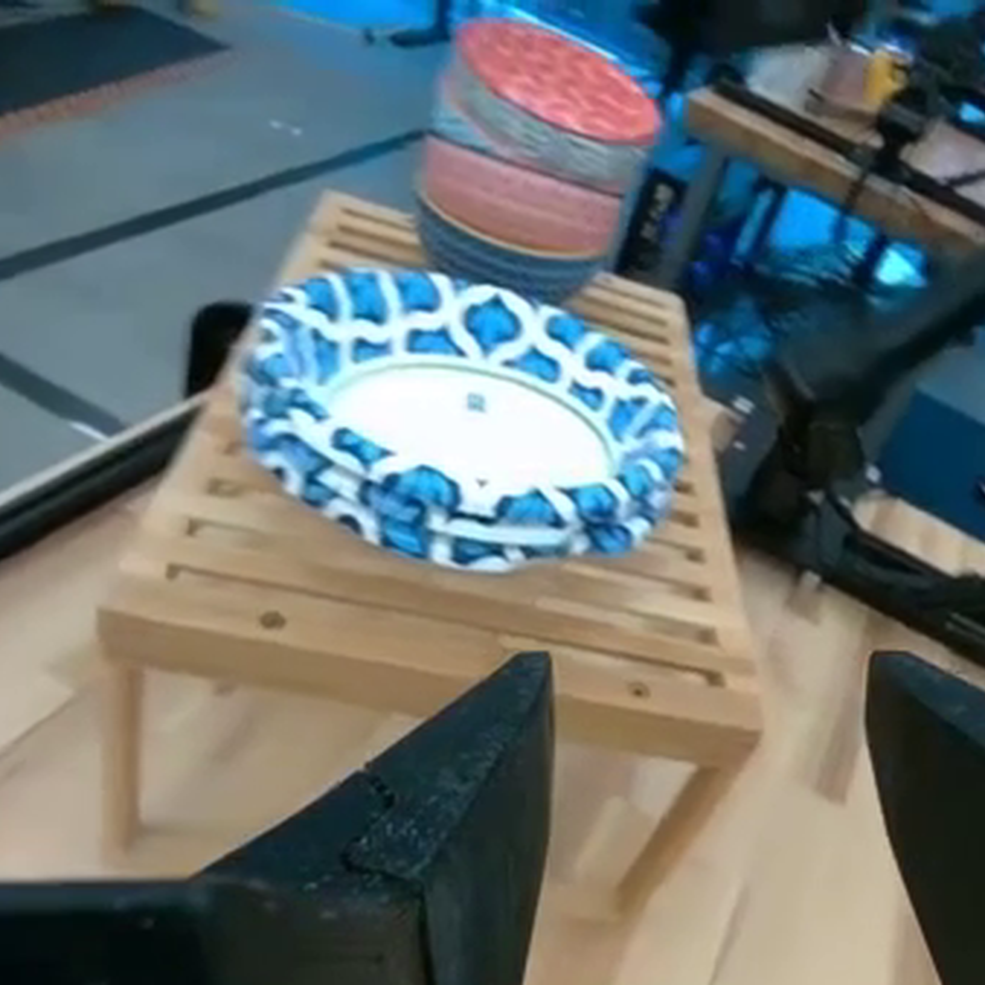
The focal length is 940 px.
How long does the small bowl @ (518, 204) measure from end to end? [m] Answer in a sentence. The actual length of the small bowl @ (518, 204) is close to 0.112 m.
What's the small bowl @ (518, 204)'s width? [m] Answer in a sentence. Side to side, the width of the small bowl @ (518, 204) is about 0.040 m.
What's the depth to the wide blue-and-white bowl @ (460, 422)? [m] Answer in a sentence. Seen from the camera, the wide blue-and-white bowl @ (460, 422) lies at a depth of 0.451 m.
